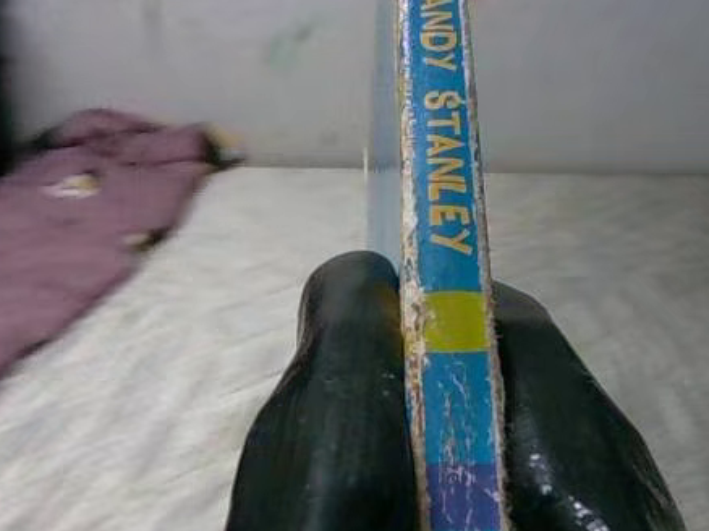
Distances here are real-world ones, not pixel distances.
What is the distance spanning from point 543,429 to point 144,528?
23.94 inches

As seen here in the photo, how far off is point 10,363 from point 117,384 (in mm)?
147

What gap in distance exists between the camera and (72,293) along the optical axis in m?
0.97

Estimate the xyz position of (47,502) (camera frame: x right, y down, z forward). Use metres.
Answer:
(-0.286, 0.221, 0.625)

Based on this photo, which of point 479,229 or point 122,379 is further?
point 122,379

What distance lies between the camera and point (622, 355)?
0.81 meters

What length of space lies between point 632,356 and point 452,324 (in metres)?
0.82

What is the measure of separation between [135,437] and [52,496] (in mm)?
96

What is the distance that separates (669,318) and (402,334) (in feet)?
3.02

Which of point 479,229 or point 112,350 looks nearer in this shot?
point 479,229

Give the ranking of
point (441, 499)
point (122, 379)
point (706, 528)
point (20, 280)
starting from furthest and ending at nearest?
point (20, 280)
point (122, 379)
point (706, 528)
point (441, 499)

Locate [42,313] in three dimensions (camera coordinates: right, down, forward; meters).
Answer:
(-0.426, 0.064, 0.912)

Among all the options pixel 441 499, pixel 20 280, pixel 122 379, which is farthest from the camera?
pixel 20 280

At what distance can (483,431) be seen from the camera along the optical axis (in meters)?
0.06

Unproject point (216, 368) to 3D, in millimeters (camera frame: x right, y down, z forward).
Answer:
(-169, 125, 811)

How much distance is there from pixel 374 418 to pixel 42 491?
26.76 inches

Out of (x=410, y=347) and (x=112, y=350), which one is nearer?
(x=410, y=347)

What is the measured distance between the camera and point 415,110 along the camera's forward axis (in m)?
0.08

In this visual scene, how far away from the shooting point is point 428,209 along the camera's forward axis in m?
0.07

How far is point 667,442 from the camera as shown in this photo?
26.20 inches

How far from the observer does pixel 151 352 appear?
847mm

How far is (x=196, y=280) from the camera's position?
1.02 m

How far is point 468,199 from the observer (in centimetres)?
7.2
